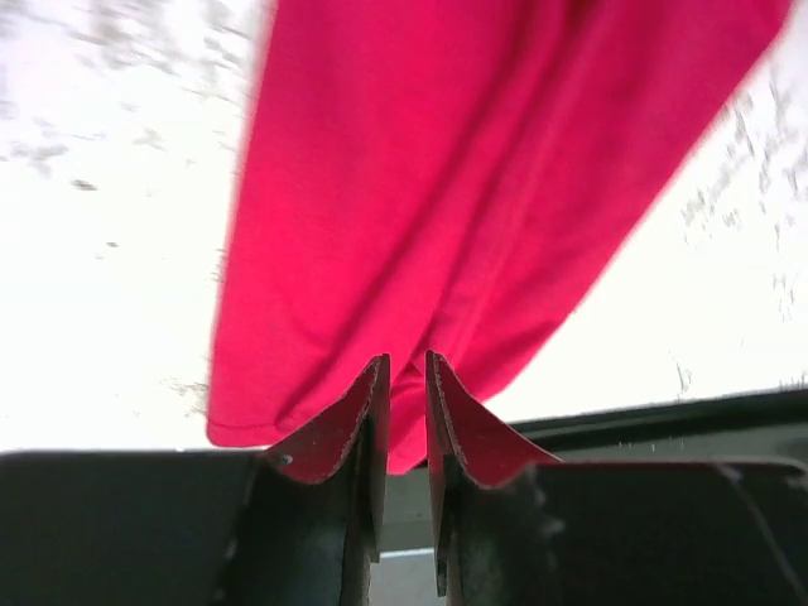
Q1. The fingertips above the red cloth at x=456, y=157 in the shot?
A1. No

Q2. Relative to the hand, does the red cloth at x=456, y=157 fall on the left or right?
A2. Right

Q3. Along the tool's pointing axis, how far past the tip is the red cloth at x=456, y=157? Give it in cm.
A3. 11.6 centimetres

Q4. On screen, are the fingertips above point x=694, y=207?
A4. No

